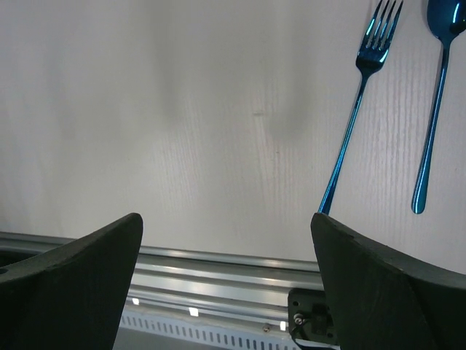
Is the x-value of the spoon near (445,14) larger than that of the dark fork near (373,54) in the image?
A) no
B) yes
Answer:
B
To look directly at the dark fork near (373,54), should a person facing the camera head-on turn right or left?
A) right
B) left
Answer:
B
